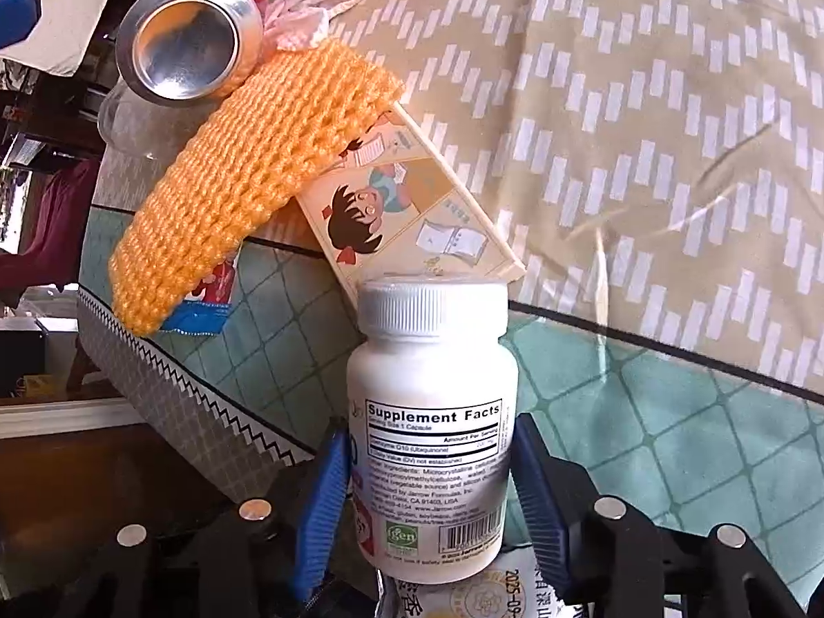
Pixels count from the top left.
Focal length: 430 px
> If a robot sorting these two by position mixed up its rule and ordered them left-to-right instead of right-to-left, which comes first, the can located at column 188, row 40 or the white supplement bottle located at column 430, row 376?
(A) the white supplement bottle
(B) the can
(B)
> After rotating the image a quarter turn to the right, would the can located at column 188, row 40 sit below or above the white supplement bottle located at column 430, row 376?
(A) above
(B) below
(A)
